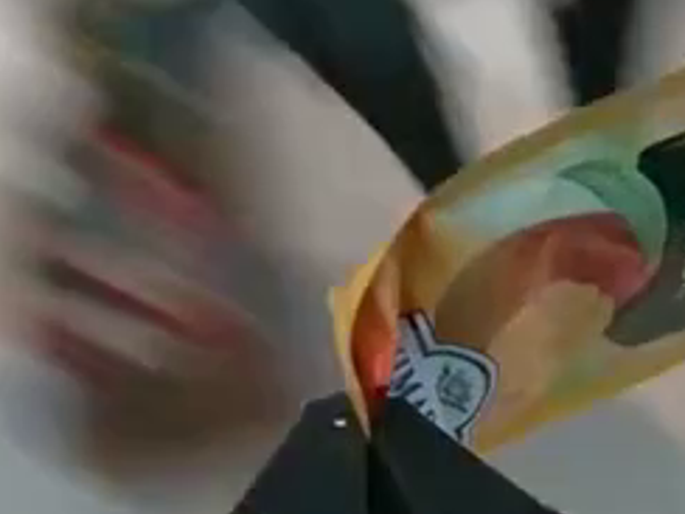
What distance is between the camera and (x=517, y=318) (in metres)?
0.128

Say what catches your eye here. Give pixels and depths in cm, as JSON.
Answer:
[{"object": "orange-yellow tea sachet", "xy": [621, 240], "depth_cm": 12.8}]

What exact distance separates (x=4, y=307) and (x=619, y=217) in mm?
267

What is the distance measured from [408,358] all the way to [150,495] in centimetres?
18.6

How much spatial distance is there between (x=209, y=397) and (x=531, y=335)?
186mm

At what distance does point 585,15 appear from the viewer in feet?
0.711

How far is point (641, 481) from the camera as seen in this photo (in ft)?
0.874

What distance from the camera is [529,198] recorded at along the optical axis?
0.389ft

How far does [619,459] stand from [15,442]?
19.3 centimetres

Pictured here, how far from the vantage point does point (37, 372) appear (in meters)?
0.316

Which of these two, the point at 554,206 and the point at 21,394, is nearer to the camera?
the point at 554,206

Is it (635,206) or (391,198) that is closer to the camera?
(635,206)

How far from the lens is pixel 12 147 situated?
1.259 feet

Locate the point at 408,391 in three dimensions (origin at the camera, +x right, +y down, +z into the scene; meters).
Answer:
(0.009, 0.018, 0.124)

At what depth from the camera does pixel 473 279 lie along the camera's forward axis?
121 millimetres

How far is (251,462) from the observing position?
0.285 metres

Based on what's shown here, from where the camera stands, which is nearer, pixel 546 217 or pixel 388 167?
pixel 546 217

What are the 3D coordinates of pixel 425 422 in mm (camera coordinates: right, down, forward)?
(8, 17, 96)
